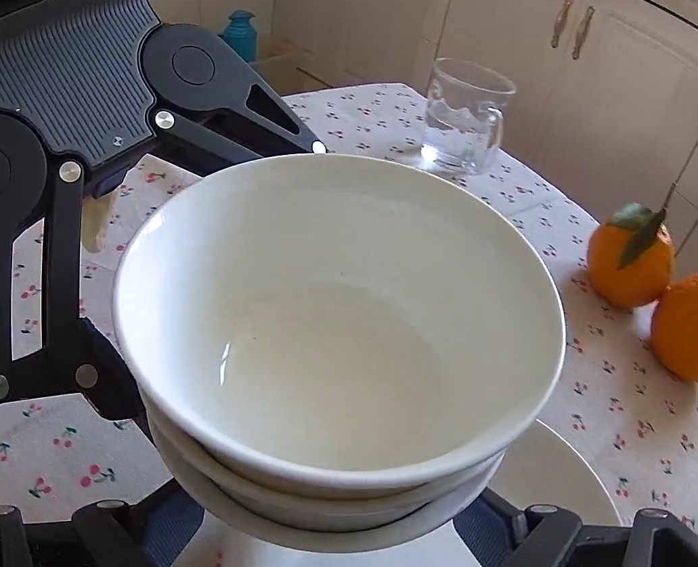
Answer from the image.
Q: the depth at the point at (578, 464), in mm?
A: About 195 mm.
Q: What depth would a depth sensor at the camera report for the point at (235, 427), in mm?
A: About 121 mm.
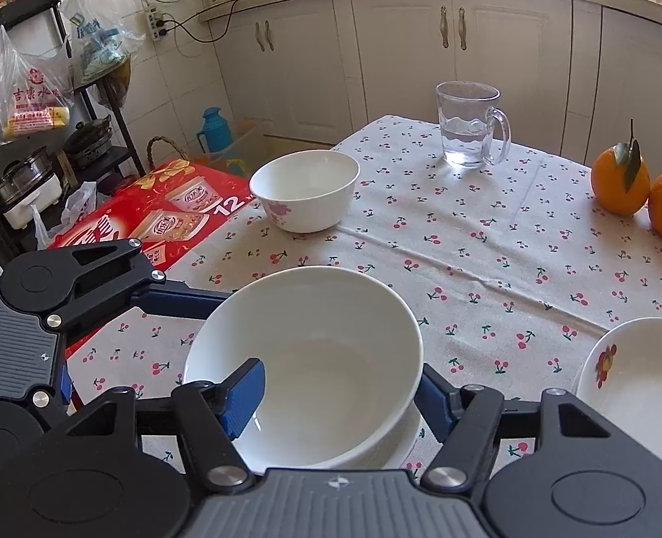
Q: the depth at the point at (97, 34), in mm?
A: About 813 mm.
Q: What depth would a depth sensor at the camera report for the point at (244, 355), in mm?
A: About 159 mm.
